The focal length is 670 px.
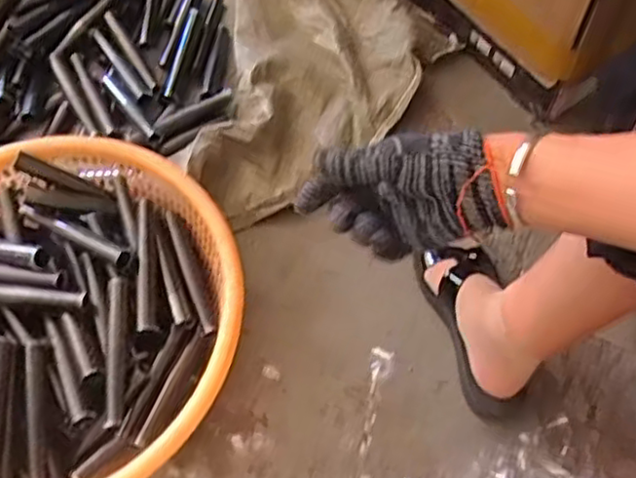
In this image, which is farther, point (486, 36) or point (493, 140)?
point (486, 36)

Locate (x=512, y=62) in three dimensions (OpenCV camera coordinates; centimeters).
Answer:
(26.0, -23.4, 87.9)

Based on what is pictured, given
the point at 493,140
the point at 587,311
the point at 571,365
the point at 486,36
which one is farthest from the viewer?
the point at 486,36

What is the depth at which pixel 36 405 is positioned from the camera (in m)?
0.685

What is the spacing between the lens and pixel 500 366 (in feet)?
2.138

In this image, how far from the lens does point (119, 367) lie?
0.678 meters

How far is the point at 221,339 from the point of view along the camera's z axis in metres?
0.684

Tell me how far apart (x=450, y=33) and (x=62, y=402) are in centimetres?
70.0

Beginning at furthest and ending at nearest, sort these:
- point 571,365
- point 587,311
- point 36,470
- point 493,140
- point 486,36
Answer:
point 486,36 > point 571,365 > point 36,470 > point 587,311 > point 493,140

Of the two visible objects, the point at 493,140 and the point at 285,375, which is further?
the point at 285,375

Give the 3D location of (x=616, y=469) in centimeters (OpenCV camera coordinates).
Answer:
(31.3, 24.2, 68.8)

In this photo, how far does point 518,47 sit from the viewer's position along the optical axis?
0.844 metres

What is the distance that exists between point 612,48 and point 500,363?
1.327 ft

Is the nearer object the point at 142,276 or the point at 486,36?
the point at 142,276

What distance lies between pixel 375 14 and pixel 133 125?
1.223ft

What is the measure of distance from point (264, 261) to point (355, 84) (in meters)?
0.269

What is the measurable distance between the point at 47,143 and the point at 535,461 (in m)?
0.628

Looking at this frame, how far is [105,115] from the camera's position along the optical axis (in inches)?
34.66

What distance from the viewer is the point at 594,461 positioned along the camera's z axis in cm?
69.3

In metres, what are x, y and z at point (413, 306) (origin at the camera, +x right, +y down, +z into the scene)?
(0.114, 0.081, 0.791)

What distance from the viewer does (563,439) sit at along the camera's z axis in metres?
0.708

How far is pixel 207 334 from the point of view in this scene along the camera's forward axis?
71.2 centimetres

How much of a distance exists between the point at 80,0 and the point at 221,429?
61.9 cm
